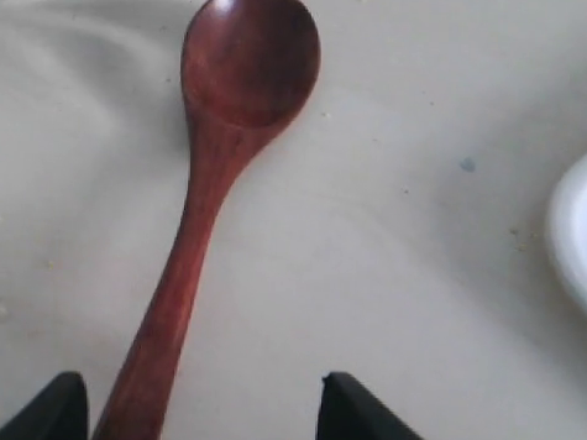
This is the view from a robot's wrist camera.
Q: In order to align with the spoon near (251, 57), should the arm translate left or right? Format: JSON
A: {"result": "right"}
Q: How far is the spoon near (251, 57) in front of your fingers, counting only the direction they point (centimeters)? Format: JSON
A: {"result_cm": 9.4}
Q: Find how much the spoon near (251, 57) is above or below the end effector axis, per the wrist camera. I need it in centimeters. Format: JSON Count up as positive.
A: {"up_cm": 6.3}
